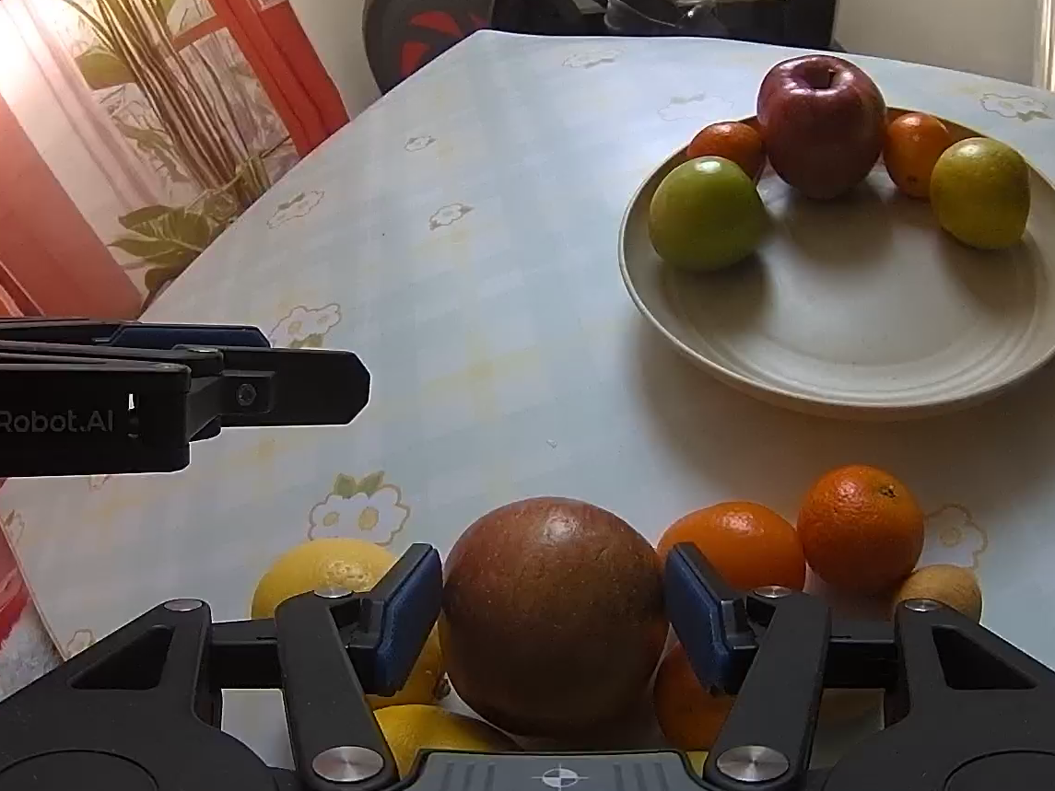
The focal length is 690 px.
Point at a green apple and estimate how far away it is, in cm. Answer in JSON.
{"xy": [709, 216], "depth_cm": 25.6}
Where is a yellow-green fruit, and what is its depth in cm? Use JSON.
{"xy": [979, 180], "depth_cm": 22.1}
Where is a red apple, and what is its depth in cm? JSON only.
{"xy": [821, 112], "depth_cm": 25.4}
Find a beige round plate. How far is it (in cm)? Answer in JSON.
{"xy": [861, 312], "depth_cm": 24.6}
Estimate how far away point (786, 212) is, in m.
0.294
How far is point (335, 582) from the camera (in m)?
0.179
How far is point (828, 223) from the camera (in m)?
0.282
